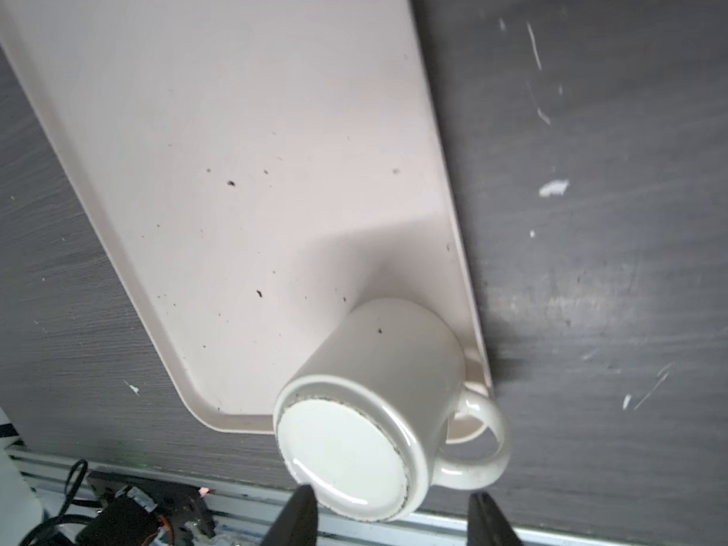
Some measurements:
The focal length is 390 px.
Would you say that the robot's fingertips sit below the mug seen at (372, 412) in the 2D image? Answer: Yes.
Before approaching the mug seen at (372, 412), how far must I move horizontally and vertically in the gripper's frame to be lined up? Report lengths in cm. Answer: Left by 0.7 cm, then down by 3.2 cm.
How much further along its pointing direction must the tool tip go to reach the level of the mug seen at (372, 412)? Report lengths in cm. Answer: Roughly 6.5 cm.
